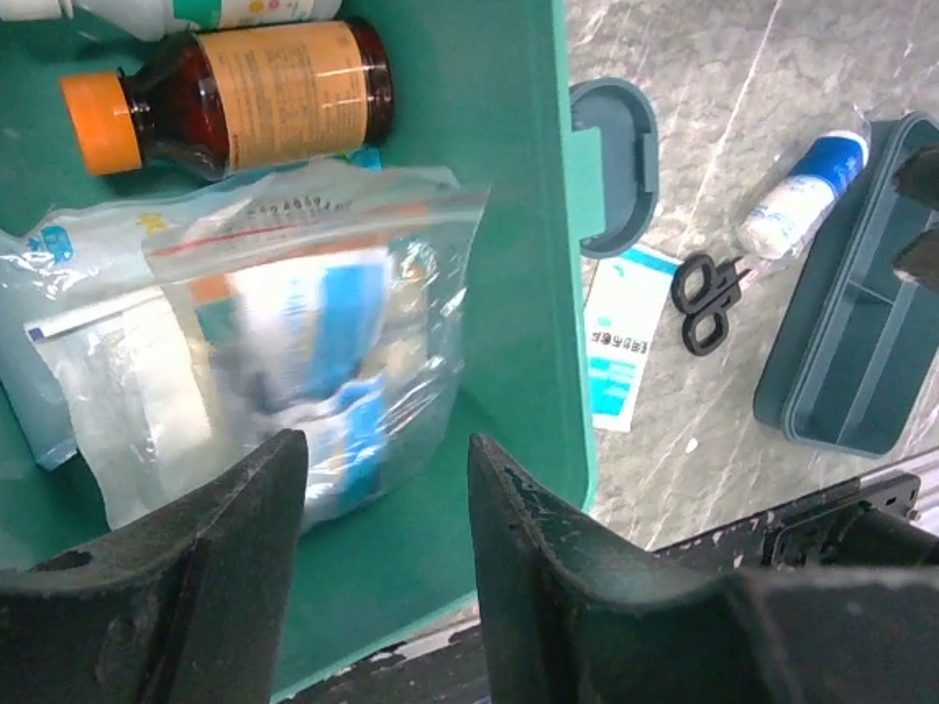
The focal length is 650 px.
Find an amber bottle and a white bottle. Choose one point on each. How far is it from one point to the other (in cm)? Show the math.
Amber bottle: pixel (225, 104), depth ≈ 19.1 cm
White bottle: pixel (153, 2), depth ≈ 18.3 cm
Difference in the image plane ≈ 3.2 cm
Depth difference = 19.1 - 18.3 = 0.8 cm
Distance = √(difference in the image plane² + depth difference²) = √(3.2² + 0.8²) = 3.3 cm
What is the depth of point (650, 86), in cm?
32.0
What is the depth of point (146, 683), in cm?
6.3
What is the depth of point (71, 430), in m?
0.208
